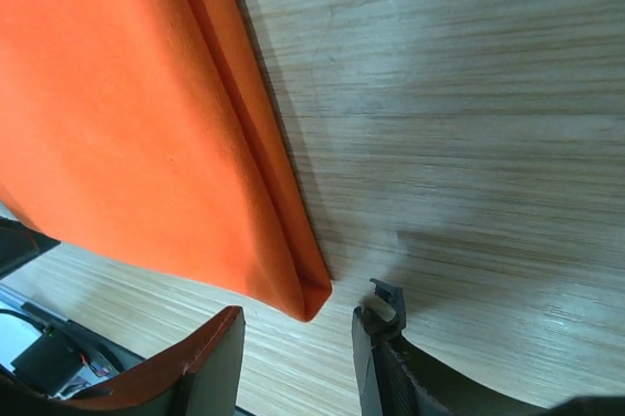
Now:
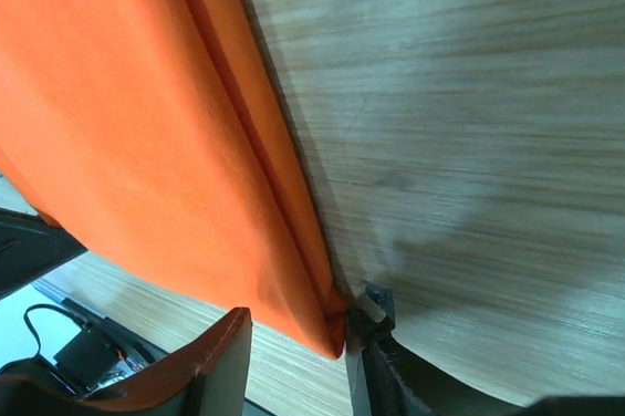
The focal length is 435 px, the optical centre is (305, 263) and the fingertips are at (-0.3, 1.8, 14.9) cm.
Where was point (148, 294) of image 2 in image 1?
[116, 286]
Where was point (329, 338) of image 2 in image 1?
[302, 301]
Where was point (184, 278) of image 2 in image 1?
[153, 249]
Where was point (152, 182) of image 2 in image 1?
[113, 132]
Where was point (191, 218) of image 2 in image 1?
[158, 171]
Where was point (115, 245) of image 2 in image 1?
[74, 215]
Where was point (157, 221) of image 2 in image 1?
[123, 182]
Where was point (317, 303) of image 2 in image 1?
[293, 266]
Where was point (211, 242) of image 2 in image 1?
[180, 199]
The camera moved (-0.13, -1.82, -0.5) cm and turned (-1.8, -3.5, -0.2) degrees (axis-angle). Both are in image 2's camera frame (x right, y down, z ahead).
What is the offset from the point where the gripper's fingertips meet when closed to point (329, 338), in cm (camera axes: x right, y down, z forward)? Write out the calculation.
Same point in image 1: (302, 301)
Lens distortion: small
With the camera's turn undone = (302, 301) rotated by (1.8, 3.5, 0.2) degrees = (328, 287)
Shift in y = 287 - 338 = -51 px
Pixels from centre = 287 - 263 = 24 px
Depth = (focal length × move down - pixels from centre × move ahead) / shift = (435 × (-1.82) - 24 × (-0.5)) / (-51) = (-791.7 - (-12)) / (-51) = -779.7 / (-51) = 15.3 cm
Right of the camera = (x - centre x) × depth / focal length = (329 - 305) × 15.3 / 435 = 0.8 cm
Down from the camera = (y - centre y) × depth / focal length = (338 - 263) × 15.3 / 435 = 2.6 cm
Offset = (right, down, depth) - fingertips = (0.8, 2.6, 15.3) - (-0.3, 1.8, 14.9) = (1.1, 0.8, 0.4) cm
Between the fingers? yes
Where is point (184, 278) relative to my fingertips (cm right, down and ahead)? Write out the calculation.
Same point in image 1: (153, 249)
Lens distortion: small
With the camera's turn undone = (153, 249) rotated by (1.8, 3.5, 0.2) degrees = (182, 235)
Shift in y = 235 - 278 = -43 px
Pixels from centre = 235 - 263 = -28 px
Depth = (focal length × move down - pixels from centre × move ahead) / shift = (435 × (-1.82) - (-28) × (-0.5)) / (-43) = (-791.7 - 14) / (-43) = -805.7 / (-43) = 18.7 cm
Right of the camera = (x - centre x) × depth / focal length = (184 - 305) × 18.7 / 435 = -5.2 cm
Down from the camera = (y - centre y) × depth / focal length = (278 - 263) × 18.7 / 435 = 0.6 cm
Offset = (right, down, depth) - fingertips = (-5.2, 0.6, 18.7) - (-0.3, 1.8, 14.9) = (-4.9, -1.2, 3.8) cm
Between the fingers? no
